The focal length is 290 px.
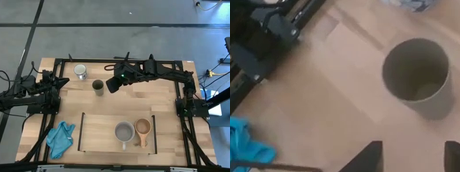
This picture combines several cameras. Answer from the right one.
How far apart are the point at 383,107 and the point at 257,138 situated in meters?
0.244

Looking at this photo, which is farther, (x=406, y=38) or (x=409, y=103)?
(x=406, y=38)

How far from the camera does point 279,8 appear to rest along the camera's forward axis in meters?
0.590

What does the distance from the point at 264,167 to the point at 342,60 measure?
0.779 feet

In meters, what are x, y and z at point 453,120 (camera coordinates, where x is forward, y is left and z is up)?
(0.395, -0.156, -0.050)

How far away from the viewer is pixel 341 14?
0.548 metres

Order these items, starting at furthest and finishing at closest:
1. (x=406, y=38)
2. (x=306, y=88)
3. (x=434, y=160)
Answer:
(x=306, y=88)
(x=406, y=38)
(x=434, y=160)

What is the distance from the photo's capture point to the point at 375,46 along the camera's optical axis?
0.494 m

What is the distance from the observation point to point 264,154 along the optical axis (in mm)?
508

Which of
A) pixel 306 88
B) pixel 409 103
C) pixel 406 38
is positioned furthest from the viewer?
pixel 306 88

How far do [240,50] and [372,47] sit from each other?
259 mm

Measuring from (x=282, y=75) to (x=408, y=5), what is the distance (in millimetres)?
264

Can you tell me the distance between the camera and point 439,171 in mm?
381

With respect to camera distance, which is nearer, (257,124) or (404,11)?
(404,11)

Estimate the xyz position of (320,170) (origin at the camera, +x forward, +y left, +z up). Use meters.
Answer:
(0.457, 0.038, -0.135)

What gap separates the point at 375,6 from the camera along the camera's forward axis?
521mm

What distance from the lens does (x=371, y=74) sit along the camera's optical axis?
48.0 cm

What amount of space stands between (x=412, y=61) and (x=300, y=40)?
0.277 m

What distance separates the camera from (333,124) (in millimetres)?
481

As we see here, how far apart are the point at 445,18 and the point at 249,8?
1.048ft

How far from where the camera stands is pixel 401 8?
49.5 cm

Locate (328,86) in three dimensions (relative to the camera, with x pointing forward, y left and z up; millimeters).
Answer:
(510, 27, -2)

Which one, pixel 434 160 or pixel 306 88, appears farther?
pixel 306 88
